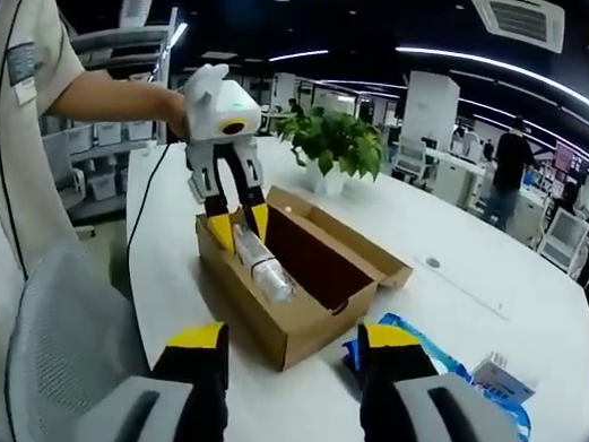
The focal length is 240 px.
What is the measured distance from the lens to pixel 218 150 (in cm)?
26.6

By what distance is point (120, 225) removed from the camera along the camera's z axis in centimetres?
184.4

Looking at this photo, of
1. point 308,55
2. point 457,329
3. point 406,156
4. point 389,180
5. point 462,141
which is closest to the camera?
point 457,329

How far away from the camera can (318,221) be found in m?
0.584

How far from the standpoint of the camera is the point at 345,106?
227.24 inches

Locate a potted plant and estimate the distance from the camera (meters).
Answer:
(331, 141), 0.699 meters

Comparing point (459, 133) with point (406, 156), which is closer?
point (406, 156)

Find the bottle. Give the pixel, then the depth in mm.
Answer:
(262, 265), 219 mm

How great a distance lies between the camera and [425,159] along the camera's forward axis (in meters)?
2.899

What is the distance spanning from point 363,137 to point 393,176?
125.10 inches

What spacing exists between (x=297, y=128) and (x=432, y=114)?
5.309 metres

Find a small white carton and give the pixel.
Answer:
(501, 380)

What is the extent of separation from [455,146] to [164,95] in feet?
19.278

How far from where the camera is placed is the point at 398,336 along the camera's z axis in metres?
0.086

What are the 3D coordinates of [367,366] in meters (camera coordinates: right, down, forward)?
(0.028, 0.055, 0.075)

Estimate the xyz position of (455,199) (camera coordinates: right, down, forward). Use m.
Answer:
(2.100, -0.283, 2.600)

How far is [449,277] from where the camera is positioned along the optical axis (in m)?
0.458

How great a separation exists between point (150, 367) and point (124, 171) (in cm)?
259.7

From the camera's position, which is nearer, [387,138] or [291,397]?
[291,397]

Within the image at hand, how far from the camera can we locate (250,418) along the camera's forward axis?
19.4 cm
